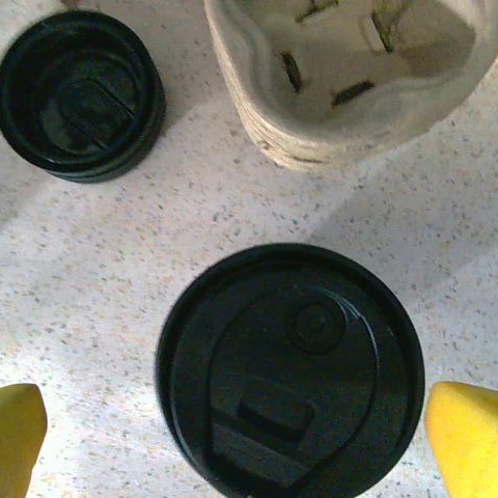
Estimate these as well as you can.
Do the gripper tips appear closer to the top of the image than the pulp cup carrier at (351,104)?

No.

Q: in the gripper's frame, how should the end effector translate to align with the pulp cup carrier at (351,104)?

In the plane normal to the approach direction, the tool must move to align with the pulp cup carrier at (351,104) by 4.9 centimeters right and 5.4 centimeters up.

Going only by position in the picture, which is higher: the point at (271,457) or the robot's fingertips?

In the picture, the robot's fingertips appear higher than the point at (271,457).

